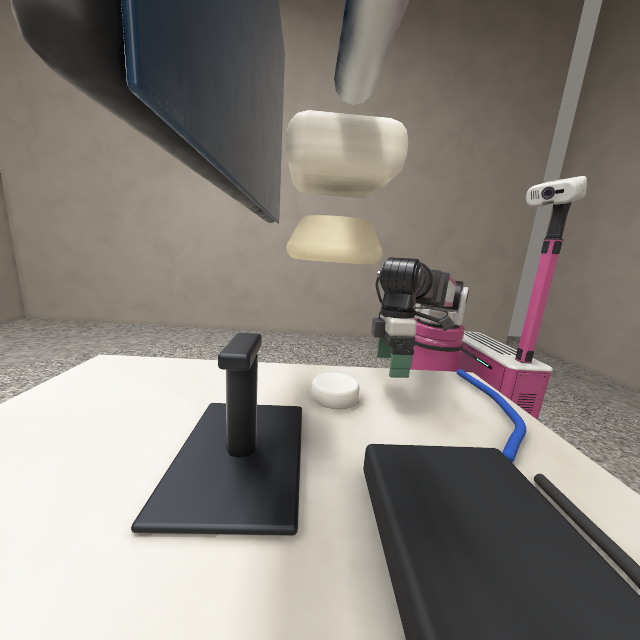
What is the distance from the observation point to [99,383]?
61.8cm

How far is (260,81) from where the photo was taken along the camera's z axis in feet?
1.050

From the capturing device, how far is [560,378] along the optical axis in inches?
112.01

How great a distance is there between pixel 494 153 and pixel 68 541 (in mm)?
4406

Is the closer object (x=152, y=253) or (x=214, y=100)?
(x=214, y=100)

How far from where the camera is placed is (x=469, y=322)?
3.829m

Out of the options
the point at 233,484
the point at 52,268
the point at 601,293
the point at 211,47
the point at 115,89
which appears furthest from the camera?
the point at 52,268

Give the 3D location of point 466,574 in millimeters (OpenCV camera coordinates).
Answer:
(125, 217, 244)

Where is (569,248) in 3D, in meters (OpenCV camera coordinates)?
(2.976, -0.853, 3.413)

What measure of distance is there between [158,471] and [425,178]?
150.77 inches

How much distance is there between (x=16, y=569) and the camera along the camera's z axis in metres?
0.268

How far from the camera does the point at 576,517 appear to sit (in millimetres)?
354

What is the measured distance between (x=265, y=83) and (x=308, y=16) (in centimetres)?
388.2

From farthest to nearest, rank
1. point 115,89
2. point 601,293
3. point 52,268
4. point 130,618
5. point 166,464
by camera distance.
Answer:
point 52,268 → point 601,293 → point 166,464 → point 130,618 → point 115,89

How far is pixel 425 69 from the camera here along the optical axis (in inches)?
123.09

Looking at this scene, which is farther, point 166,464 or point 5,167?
point 5,167

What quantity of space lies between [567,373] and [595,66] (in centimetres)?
345.9

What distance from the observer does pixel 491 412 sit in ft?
2.007

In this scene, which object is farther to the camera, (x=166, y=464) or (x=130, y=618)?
(x=166, y=464)

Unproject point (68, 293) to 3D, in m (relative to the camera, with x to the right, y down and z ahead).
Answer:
(-3.103, -0.327, 3.530)

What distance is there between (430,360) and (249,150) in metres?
1.106

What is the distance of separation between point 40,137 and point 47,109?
300mm

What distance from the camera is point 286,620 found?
245mm
